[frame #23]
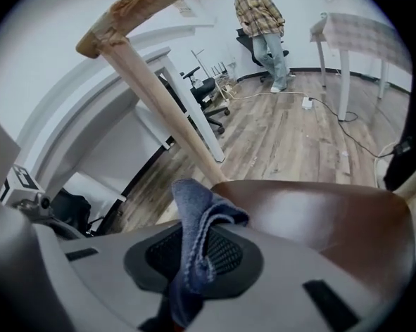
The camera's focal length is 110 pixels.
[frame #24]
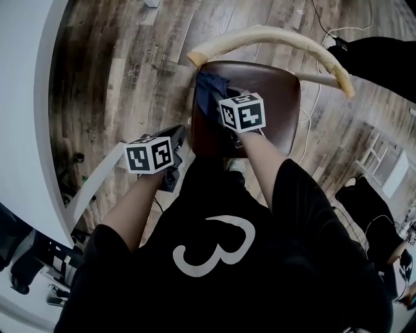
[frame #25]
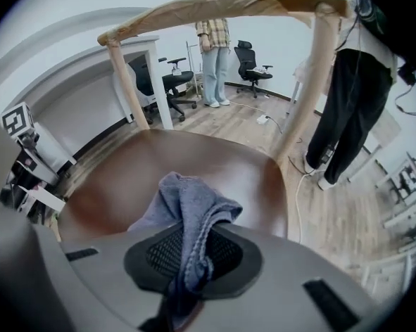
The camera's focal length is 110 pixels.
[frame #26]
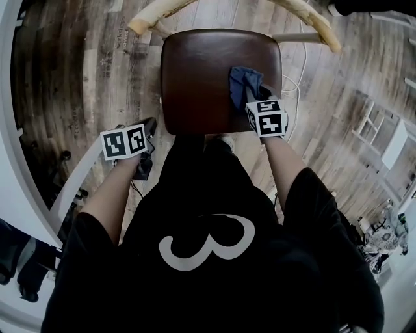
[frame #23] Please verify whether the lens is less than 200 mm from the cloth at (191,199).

yes

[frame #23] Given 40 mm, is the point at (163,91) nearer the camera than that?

no

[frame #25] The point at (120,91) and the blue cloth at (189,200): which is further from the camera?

Of the point at (120,91) and the blue cloth at (189,200), the camera is farther from the point at (120,91).

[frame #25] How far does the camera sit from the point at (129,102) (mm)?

The depth at the point at (129,102) is 194 mm.

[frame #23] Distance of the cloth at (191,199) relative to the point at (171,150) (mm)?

The segment joining the point at (171,150) and the cloth at (191,199) has a length of 1349 mm.

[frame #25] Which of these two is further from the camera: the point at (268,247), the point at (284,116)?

Checking the point at (268,247) against the point at (284,116), the farther from the camera turns out to be the point at (284,116).

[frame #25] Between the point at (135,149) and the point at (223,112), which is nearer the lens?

Between the point at (223,112) and the point at (135,149), the one closer to the camera is the point at (135,149).

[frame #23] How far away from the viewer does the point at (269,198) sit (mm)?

The distance from the camera to the point at (269,198) is 126 mm.

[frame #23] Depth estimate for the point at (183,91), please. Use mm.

The camera sees the point at (183,91) at a depth of 441 mm.

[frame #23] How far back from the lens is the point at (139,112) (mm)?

The picture puts the point at (139,112) at a depth of 1052 mm.

